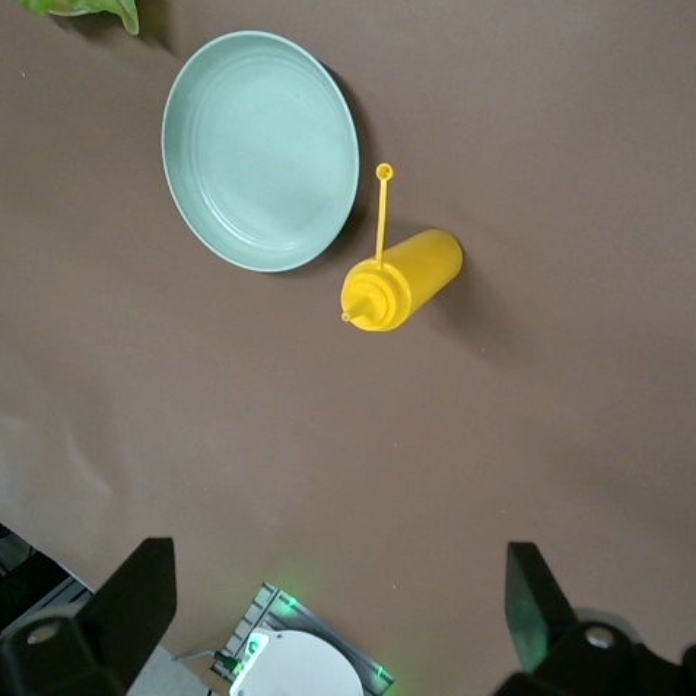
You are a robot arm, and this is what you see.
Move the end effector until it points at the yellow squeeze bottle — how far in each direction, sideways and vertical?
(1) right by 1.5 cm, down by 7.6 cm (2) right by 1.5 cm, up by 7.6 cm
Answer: (2) right by 1.5 cm, up by 7.6 cm
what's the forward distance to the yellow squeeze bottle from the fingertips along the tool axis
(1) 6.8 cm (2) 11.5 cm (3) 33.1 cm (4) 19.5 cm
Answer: (4) 19.5 cm
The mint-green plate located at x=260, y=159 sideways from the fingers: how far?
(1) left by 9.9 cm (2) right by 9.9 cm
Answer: (1) left by 9.9 cm
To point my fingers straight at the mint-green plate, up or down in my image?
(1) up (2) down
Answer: (1) up
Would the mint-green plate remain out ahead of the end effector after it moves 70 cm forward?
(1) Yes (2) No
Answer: (2) No
